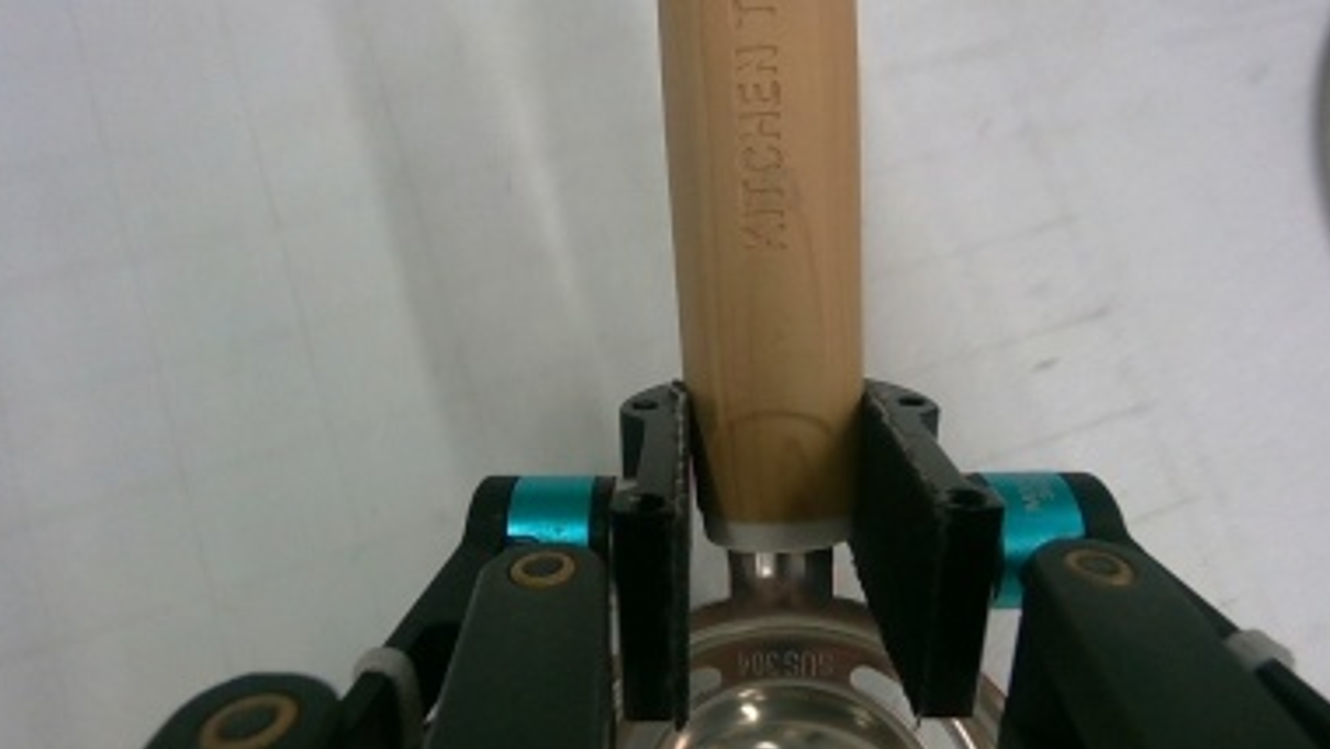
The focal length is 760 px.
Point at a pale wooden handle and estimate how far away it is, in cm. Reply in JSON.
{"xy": [757, 54], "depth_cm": 8.3}
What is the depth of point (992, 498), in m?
0.068
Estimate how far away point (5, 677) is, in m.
0.114
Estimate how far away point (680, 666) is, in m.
0.074
